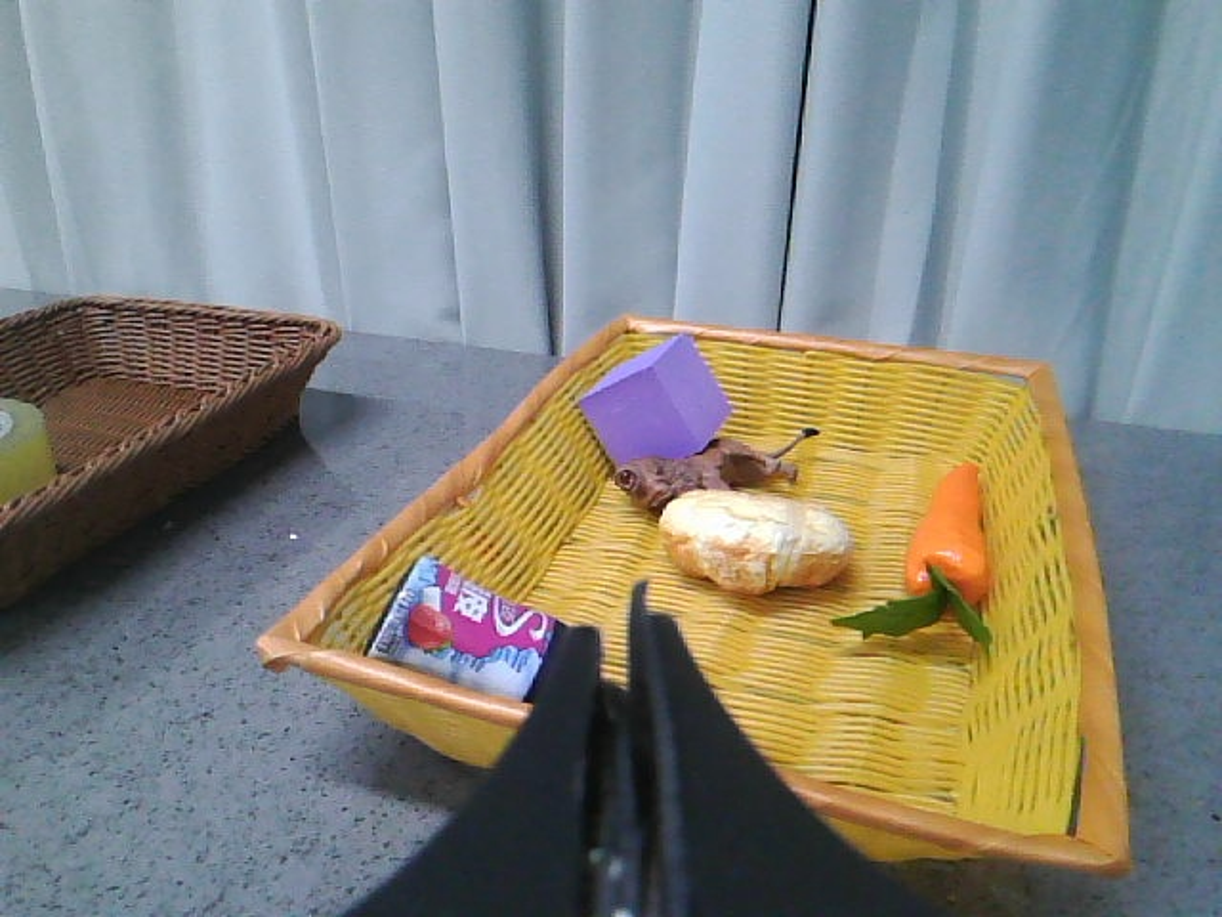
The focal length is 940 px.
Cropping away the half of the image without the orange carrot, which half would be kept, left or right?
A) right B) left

A)

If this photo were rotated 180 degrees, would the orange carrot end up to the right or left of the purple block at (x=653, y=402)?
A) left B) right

A)

